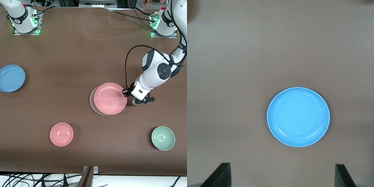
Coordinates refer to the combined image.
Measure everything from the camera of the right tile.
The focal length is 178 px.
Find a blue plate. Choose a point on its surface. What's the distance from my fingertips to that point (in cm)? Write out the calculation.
Where the fingertips would meet: pixel (284, 168), depth ≈ 16.4 cm
Blue plate: pixel (298, 117), depth ≈ 58.1 cm
Forward = object depth - fingertip depth = 58.1 - 16.4 = 41.7 cm
Right of the fingertips ≈ 1.8 cm
Down from the fingertips ≈ -1.6 cm
Straight-line distance = √(forward² + right² + down²) = √(41.7² + 1.8² + (-1.6)²) = 41.8 cm
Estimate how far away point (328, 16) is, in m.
0.507
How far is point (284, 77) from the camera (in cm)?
55.5
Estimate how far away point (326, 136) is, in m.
0.602
